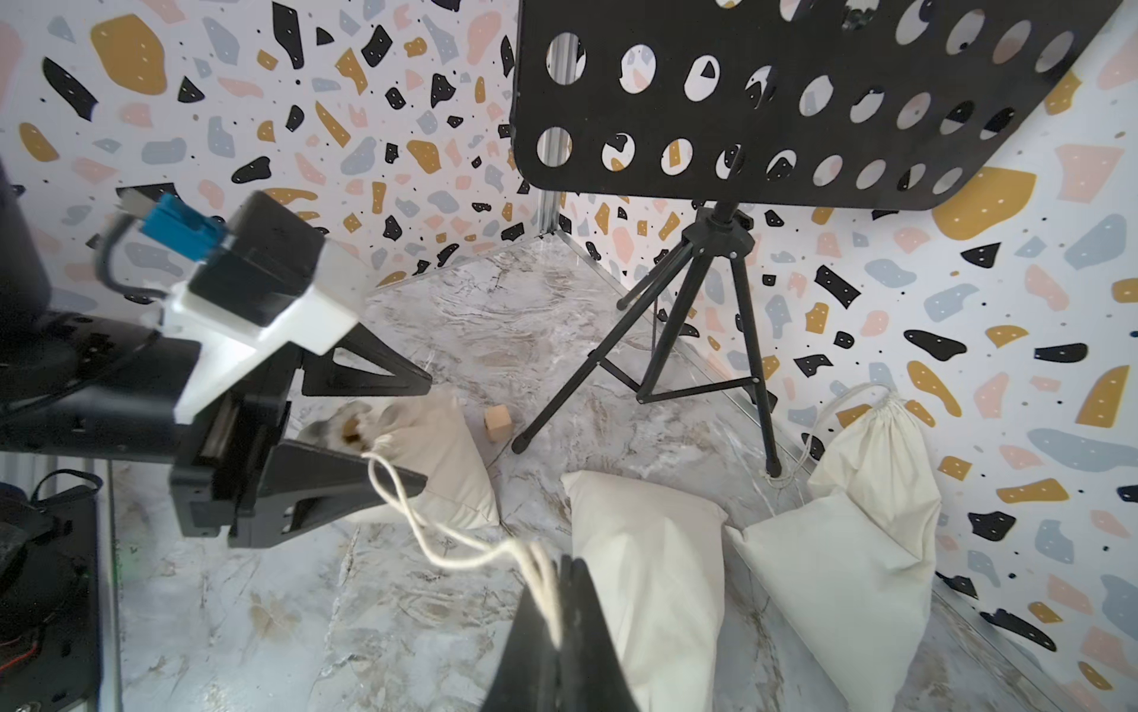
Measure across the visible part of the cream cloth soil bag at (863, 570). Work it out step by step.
Physical size: about 16.8 cm
Opposite edges: (791, 623), (937, 518)
Apparent size = sqrt((937 - 791)^2 + (623 - 518)^2) = 180 px
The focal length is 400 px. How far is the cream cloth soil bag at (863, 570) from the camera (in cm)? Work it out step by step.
Depth = focal length * physical size / apparent size = 400 * 16.8 / 180 = 37.3 cm
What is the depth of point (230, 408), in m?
0.18
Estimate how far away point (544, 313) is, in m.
0.67
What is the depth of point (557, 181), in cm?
26.1
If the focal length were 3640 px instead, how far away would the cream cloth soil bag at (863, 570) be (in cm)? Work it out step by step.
Depth = focal length * physical size / apparent size = 3640 * 16.8 / 180 = 339.7 cm
